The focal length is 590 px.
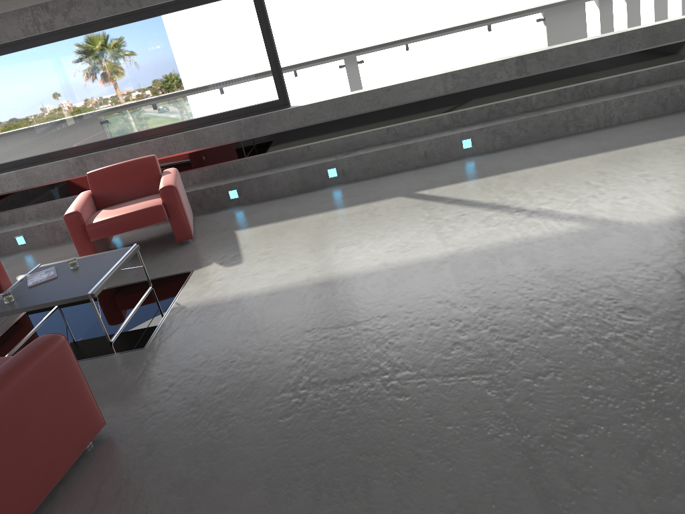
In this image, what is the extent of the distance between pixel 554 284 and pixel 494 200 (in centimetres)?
183

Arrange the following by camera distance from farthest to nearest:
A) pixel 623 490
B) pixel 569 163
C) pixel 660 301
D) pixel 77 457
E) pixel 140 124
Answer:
pixel 140 124, pixel 569 163, pixel 660 301, pixel 77 457, pixel 623 490

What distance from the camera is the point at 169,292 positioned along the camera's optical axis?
205 inches

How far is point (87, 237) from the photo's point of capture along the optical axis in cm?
615

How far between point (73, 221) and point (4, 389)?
3.63 metres

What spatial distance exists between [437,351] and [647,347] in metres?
1.08

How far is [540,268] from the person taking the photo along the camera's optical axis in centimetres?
408

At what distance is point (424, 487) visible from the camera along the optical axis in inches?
98.3

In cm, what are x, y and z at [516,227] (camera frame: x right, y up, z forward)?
(141, 24, 483)

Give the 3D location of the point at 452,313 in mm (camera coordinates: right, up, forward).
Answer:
(701, -360, 3778)

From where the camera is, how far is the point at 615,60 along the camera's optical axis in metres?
7.08

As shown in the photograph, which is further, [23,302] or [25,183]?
[25,183]

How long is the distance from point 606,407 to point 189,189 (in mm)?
5931

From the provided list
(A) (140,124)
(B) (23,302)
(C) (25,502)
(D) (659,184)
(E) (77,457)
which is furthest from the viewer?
(A) (140,124)

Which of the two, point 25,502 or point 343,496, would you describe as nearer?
point 343,496

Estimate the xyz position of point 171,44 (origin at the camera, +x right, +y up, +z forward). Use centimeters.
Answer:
(-209, 260, 727)

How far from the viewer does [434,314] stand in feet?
12.5

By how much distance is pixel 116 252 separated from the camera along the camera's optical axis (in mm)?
5211

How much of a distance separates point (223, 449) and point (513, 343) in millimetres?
1670

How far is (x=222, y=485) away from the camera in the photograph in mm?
2787

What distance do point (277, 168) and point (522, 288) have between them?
4.34 m

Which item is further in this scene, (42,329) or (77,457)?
(42,329)

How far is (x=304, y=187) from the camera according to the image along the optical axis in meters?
7.34
